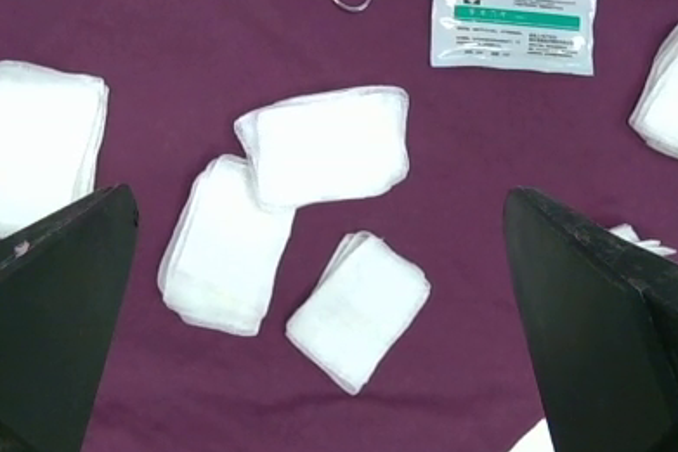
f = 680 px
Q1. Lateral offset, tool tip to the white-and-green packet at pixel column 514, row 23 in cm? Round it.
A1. Right 10 cm

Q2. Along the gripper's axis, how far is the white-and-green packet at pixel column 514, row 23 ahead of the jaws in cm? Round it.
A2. 18 cm

